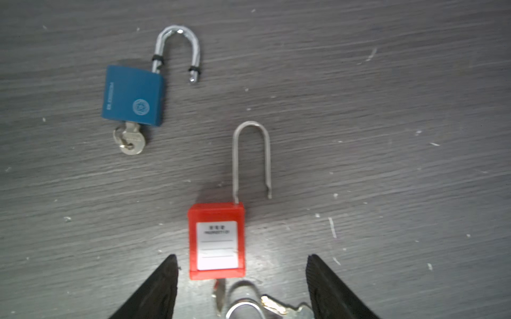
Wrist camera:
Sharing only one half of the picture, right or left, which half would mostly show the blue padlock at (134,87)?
left
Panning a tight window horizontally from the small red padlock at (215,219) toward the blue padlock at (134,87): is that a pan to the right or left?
left
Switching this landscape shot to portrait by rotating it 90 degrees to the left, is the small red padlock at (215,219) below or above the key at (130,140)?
above
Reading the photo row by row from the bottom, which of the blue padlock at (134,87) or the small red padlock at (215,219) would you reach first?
the small red padlock
